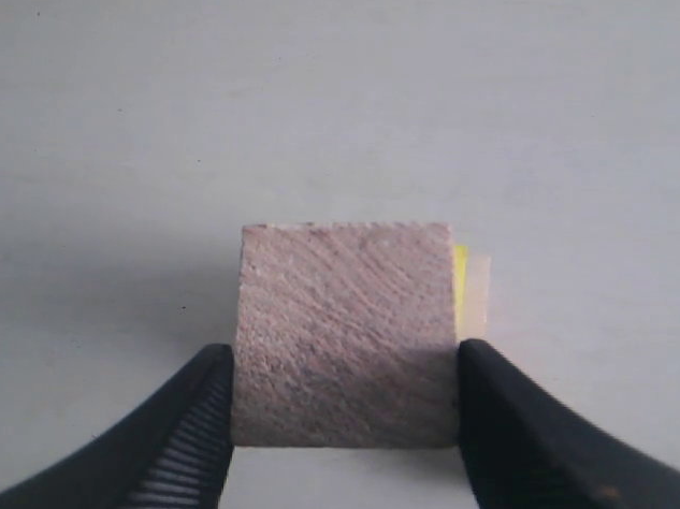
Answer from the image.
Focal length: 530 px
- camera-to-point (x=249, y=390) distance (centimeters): 12.0
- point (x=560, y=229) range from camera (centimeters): 29.8
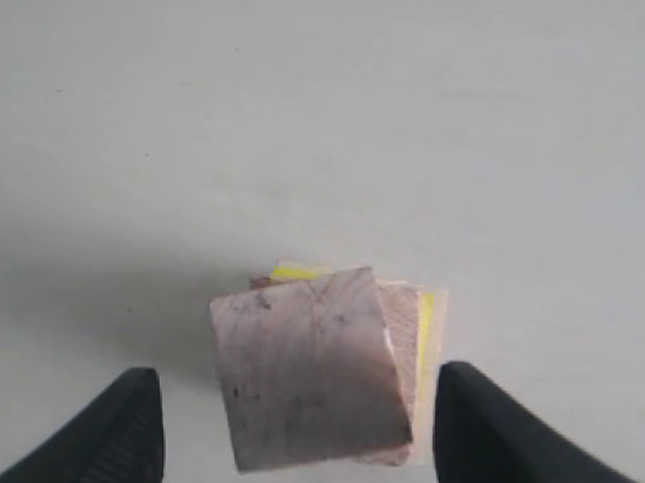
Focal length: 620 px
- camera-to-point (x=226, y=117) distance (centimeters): 39.1
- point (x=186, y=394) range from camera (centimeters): 36.8
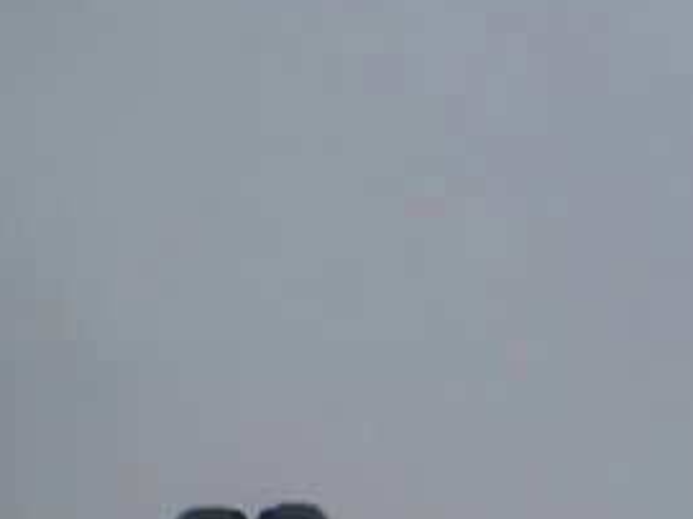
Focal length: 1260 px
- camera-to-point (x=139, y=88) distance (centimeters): 62.4
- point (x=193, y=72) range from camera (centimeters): 62.5
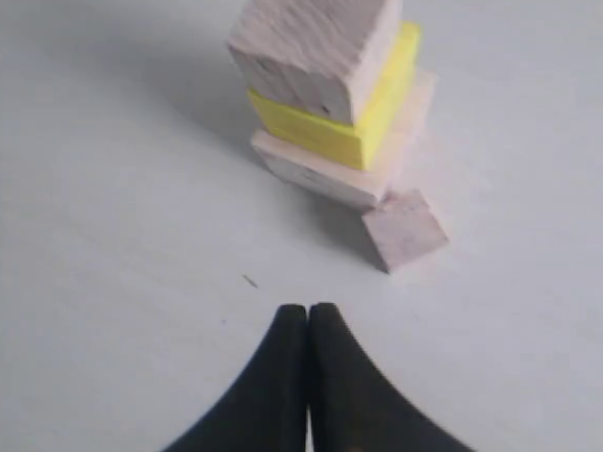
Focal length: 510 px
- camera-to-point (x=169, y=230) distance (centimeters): 37.8
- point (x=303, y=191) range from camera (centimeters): 36.7
